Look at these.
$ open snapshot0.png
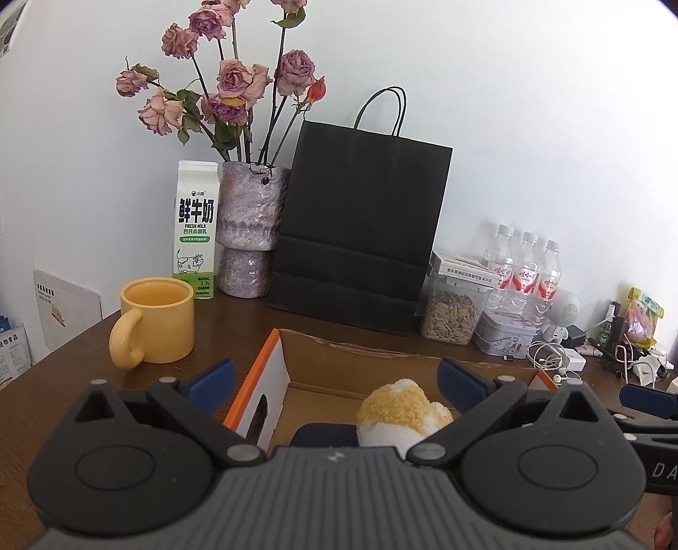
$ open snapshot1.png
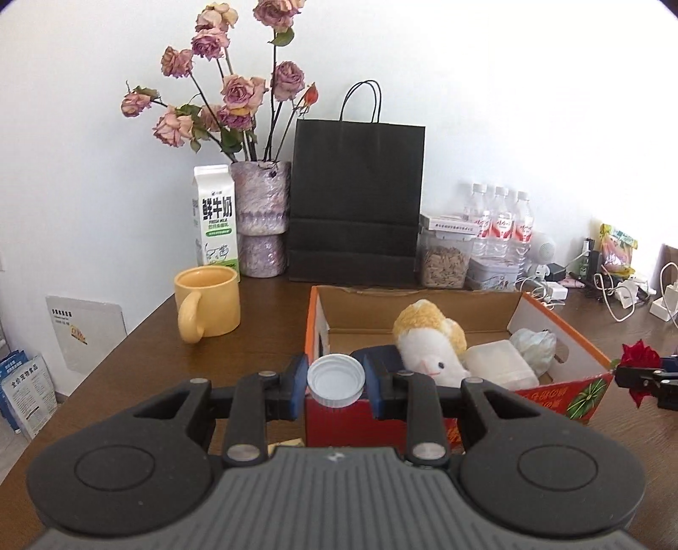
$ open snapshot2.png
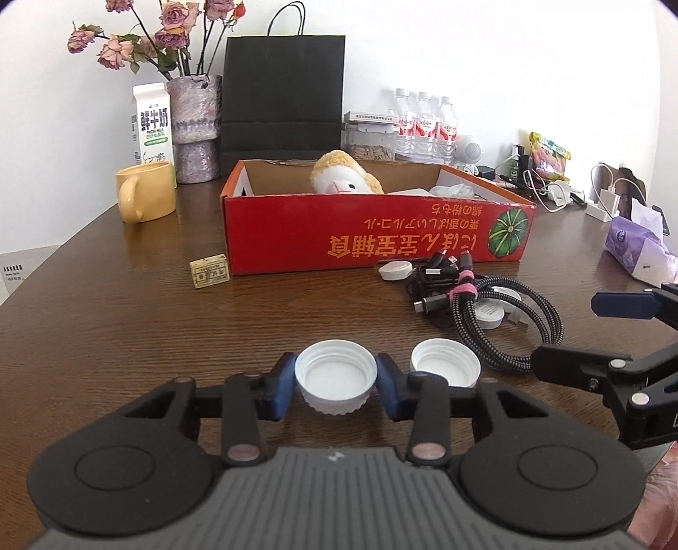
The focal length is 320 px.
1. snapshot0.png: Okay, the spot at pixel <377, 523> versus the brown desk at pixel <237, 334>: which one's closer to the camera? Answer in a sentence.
It's the spot at pixel <377, 523>.
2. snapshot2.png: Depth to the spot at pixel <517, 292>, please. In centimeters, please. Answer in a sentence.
The camera is 24.6 cm from the spot at pixel <517, 292>.
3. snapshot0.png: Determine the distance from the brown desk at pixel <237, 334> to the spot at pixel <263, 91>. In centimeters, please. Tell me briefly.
Straight line: 36.3 cm.
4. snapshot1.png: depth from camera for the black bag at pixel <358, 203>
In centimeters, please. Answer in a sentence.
The depth is 59.9 cm.
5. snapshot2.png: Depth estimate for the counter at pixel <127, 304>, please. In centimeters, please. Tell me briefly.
Roughly 22.3 cm.
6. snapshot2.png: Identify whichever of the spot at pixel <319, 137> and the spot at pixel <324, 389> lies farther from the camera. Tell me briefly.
the spot at pixel <319, 137>
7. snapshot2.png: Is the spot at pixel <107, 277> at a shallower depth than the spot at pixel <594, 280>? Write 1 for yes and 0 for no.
1
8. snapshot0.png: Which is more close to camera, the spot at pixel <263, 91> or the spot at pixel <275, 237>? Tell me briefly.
Going with the spot at pixel <263, 91>.
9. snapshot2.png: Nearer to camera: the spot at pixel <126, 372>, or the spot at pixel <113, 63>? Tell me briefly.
Should be the spot at pixel <126, 372>.
